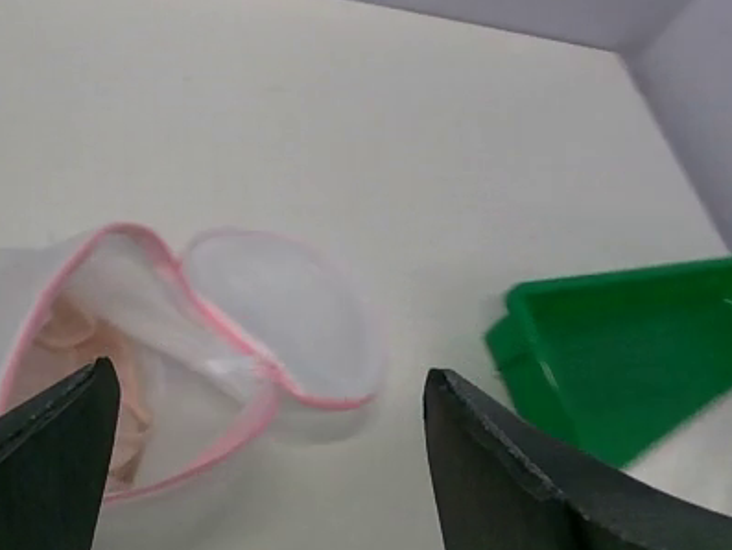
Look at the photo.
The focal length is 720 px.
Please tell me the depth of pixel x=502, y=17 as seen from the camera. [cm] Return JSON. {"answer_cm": 86}
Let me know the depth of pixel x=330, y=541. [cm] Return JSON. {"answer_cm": 46}
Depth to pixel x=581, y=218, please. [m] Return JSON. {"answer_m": 0.75}
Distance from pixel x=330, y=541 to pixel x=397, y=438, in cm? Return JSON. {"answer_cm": 9}
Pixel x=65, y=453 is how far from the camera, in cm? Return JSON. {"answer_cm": 11}
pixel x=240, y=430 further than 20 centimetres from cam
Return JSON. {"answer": true}
